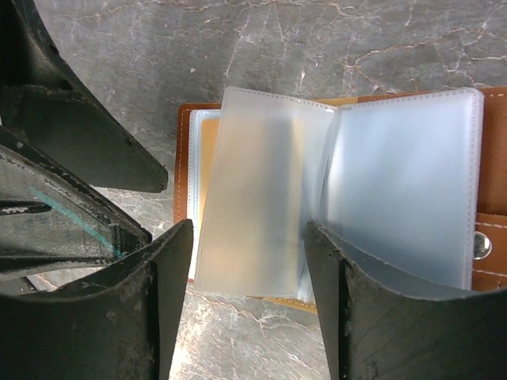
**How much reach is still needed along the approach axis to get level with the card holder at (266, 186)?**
0.5in.

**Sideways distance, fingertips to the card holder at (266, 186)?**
0.4in right.

